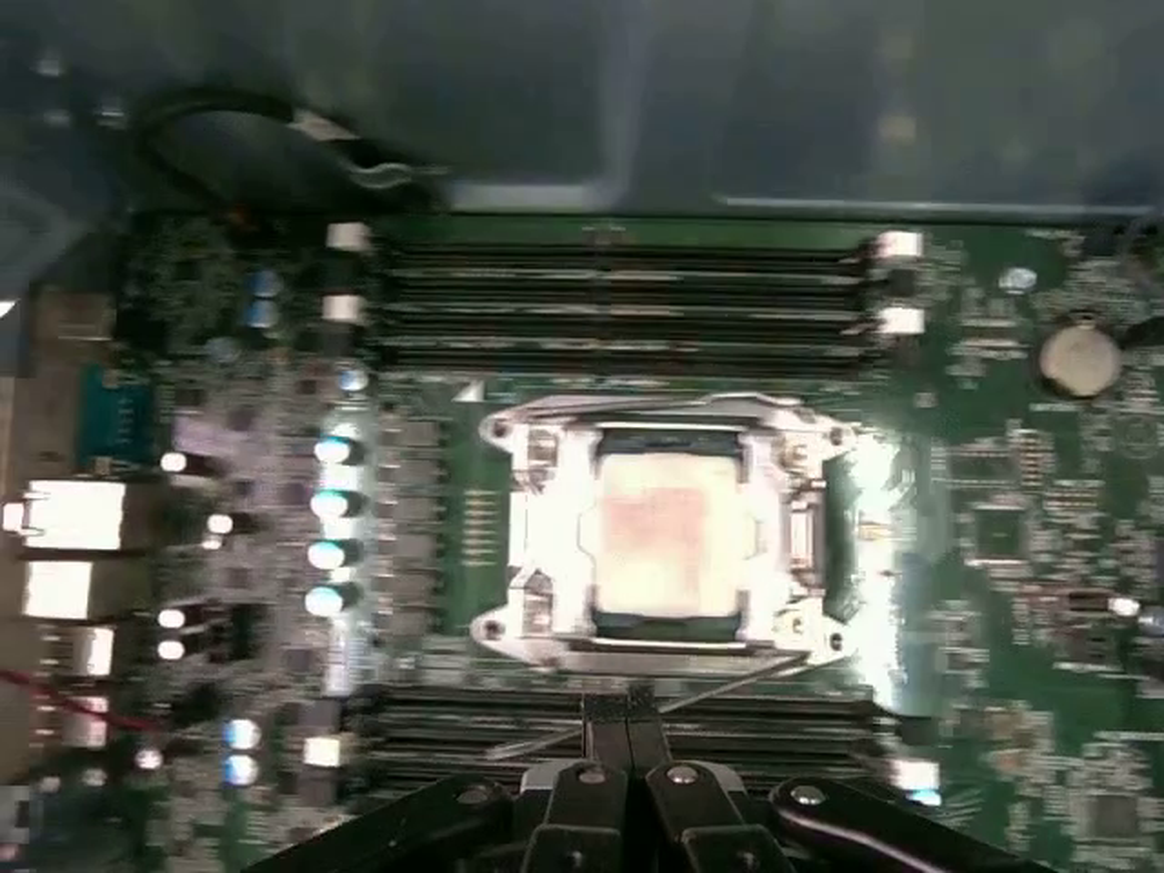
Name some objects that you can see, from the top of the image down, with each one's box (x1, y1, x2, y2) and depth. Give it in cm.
- black cable: [129, 87, 442, 213]; 18.8 cm
- green motherboard: [120, 216, 1164, 871]; 19.9 cm
- cylindrical capacitor: [249, 269, 284, 300]; 20.1 cm
- cylindrical capacitor: [246, 300, 278, 333]; 20.1 cm
- black memory slot: [386, 346, 868, 378]; 20.2 cm
- cylindrical capacitor: [338, 366, 369, 393]; 19.8 cm
- cylindrical capacitor: [315, 435, 364, 466]; 19.6 cm
- cylindrical capacitor: [160, 451, 220, 478]; 19.4 cm
- cylindrical capacitor: [311, 489, 366, 520]; 19.5 cm
- cylindrical capacitor: [206, 511, 260, 537]; 19.5 cm
- cylindrical capacitor: [307, 540, 360, 571]; 19.4 cm
- cylindrical capacitor: [304, 584, 360, 618]; 19.3 cm
- cylindrical capacitor: [156, 598, 213, 631]; 19.0 cm
- cylindrical capacitor: [1137, 606, 1164, 638]; 19.4 cm
- cylindrical capacitor: [156, 626, 211, 662]; 19.1 cm
- red wire: [0, 669, 160, 733]; 17.7 cm

